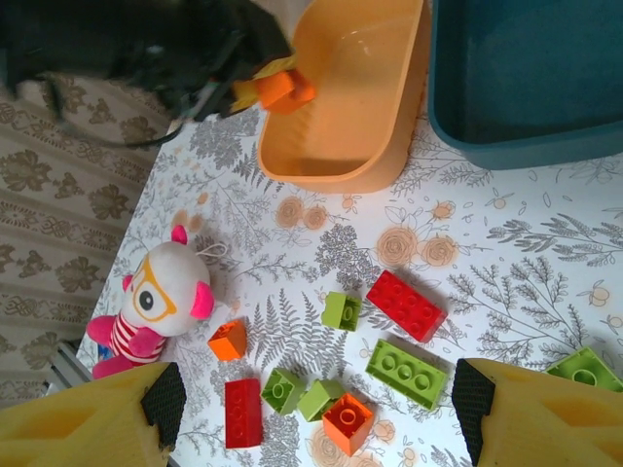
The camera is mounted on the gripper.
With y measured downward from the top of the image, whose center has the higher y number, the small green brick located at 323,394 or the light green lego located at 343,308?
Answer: The small green brick
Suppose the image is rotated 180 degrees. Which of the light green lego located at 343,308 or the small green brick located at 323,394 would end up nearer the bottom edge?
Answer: The light green lego
